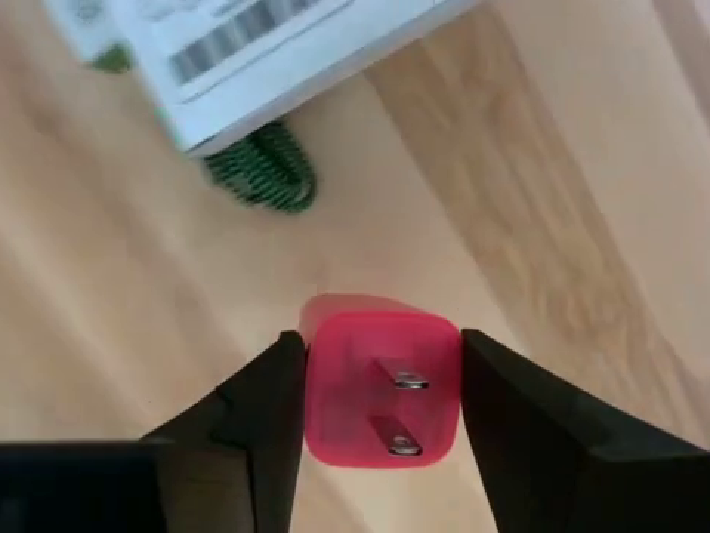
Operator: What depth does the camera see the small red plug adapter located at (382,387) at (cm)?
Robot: 9.7 centimeters.
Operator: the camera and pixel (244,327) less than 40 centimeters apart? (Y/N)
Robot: Y.
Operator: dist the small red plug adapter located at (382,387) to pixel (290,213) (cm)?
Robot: 7.9 centimeters.
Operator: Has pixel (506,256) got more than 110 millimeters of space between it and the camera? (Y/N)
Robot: Y.
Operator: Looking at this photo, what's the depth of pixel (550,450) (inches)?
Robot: 2.7 inches.
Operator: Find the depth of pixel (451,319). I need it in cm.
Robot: 17.1 centimeters.
